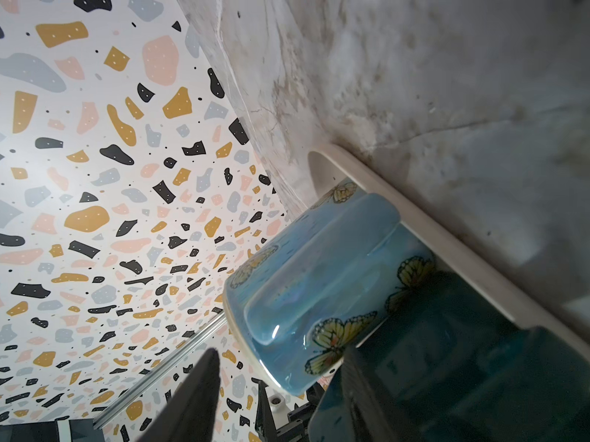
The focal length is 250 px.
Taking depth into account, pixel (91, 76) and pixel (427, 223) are 0.438 m apart.
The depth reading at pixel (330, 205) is 0.155 m.
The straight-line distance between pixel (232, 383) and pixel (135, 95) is 0.824 m.
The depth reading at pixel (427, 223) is 0.121 m.
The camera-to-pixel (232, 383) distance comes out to 0.820 m.
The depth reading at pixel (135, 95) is 0.365 m.
